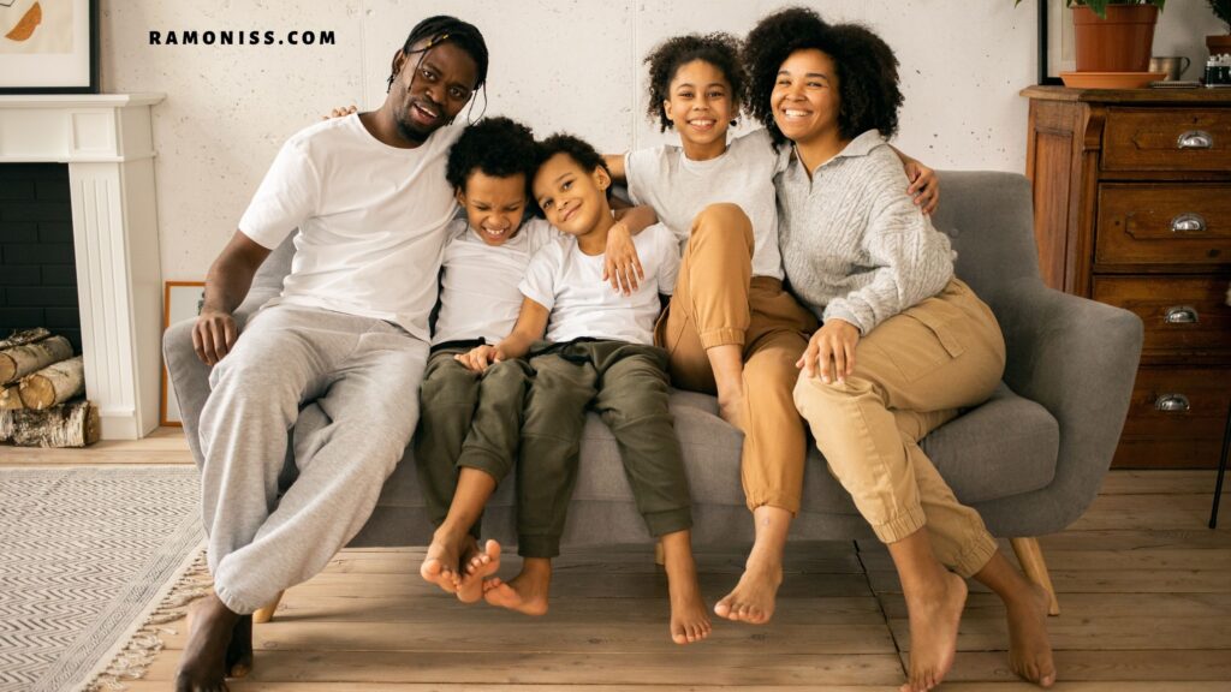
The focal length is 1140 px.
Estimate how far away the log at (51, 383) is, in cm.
331.4
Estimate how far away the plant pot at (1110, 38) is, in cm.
303.3
